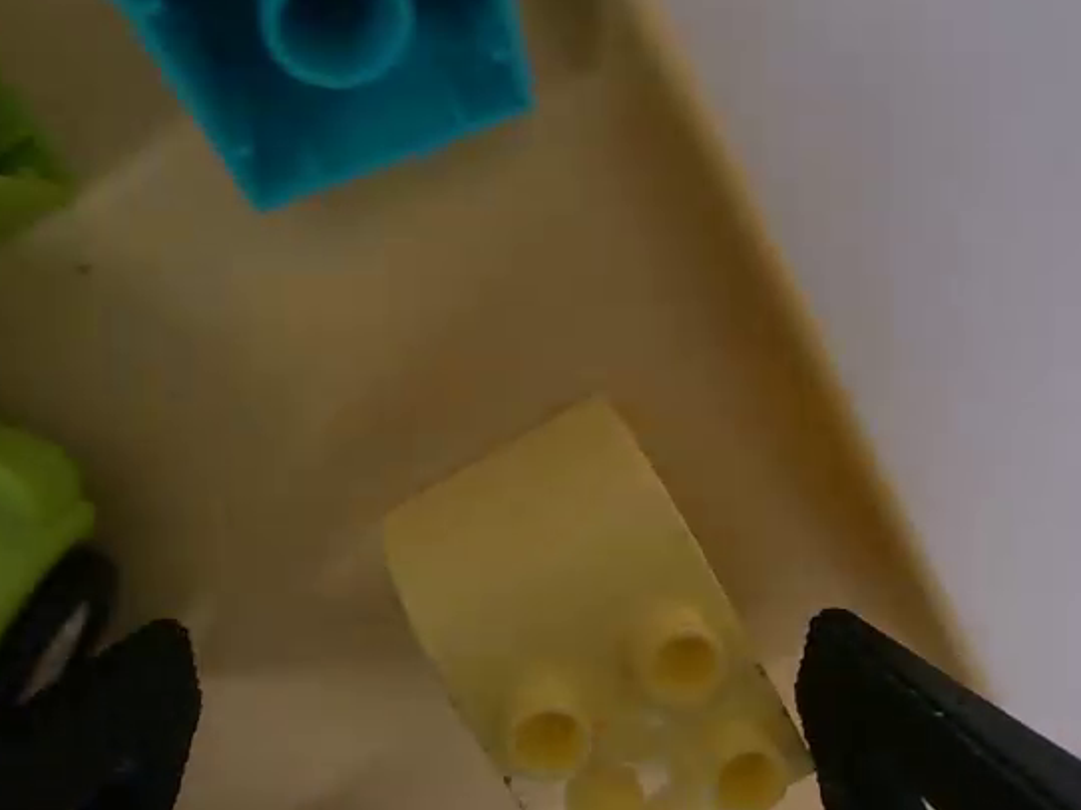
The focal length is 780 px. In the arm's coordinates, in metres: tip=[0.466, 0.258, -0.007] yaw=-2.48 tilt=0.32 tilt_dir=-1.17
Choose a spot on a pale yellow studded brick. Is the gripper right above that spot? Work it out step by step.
Pale yellow studded brick: at (538, 542)
Going straight down, the gripper lands at: (500, 659)
Offset right in the picture ≈ 0.004 m
Offset up in the picture ≈ 0.015 m
Picture right, in the arm's axes = (cos(yaw), sin(yaw)) = (cos(-2.48), sin(-2.48)) = (-0.789, -0.614)
Picture up, in the arm's axes = (-sin(yaw), cos(yaw)) = (0.614, -0.789)
Move = offset right × picture right + offset up × picture up = 0.004 × (-0.789, -0.614) + 0.015 × (0.614, -0.789) = (0.006, -0.014) m
Target = tip + move = (0.466, 0.258) + (0.006, -0.014) = (0.472, 0.244) m
Distance to move = √(0.006² + (-0.014)²) = 0.015 m
Lined up (within 0.02 m)? 0.015 < 0.02, so yes
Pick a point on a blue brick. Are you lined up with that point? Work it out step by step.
Blue brick: at (331, 34)
Going straight down, the gripper lands at: (500, 659)
Offset right in the picture ≈ -0.017 m
Offset up in the picture ≈ 0.071 m
Picture right, in the arm's axes = (cos(yaw), sin(yaw)) = (cos(-2.48), sin(-2.48)) = (-0.789, -0.614)
Picture up, in the arm's axes = (-sin(yaw), cos(yaw)) = (0.614, -0.789)
Move = offset right × picture right + offset up × picture up = -0.017 × (-0.789, -0.614) + 0.071 × (0.614, -0.789) = (0.057, -0.046) m
Target = tip + move = (0.466, 0.258) + (0.057, -0.046) = (0.523, 0.212) m
Distance to move = √(0.057² + (-0.046)²) = 0.073 m
Lined up (within 0.02 m)? 0.073 ≥ 0.02, so no
